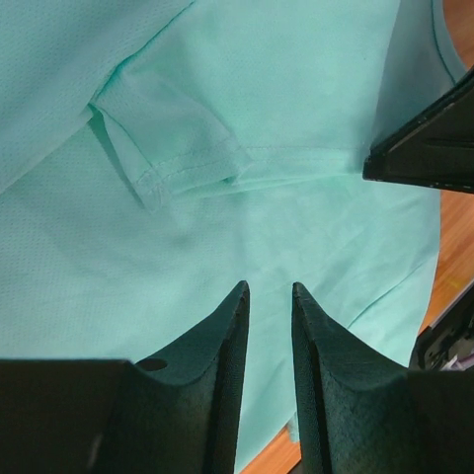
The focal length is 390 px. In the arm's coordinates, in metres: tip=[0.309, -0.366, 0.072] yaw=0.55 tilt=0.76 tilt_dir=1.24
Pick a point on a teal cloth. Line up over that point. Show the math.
Teal cloth: at (104, 231)
Spot straight below the gripper: (202, 244)
Gap right in the image ≈ -0.044 m
Gap up in the image ≈ 0.018 m
Image right, in the arm's axes = (cos(yaw), sin(yaw)) = (cos(0.55), sin(0.55)) = (0.853, 0.523)
Image up, in the arm's axes = (-sin(yaw), cos(yaw)) = (-0.523, 0.853)
Move = gap right · image right + gap up · image up = -0.044 · (0.853, 0.523) + 0.018 · (-0.523, 0.853) = (-0.047, -0.008) m
Target = tip + move = (0.309, -0.366) + (-0.047, -0.008) = (0.262, -0.374) m
Distance to move = √((-0.047)² + (-0.008)²) = 0.048 m
Lined up before moving (within 0.02 m)? 0.048 ≥ 0.02, so no
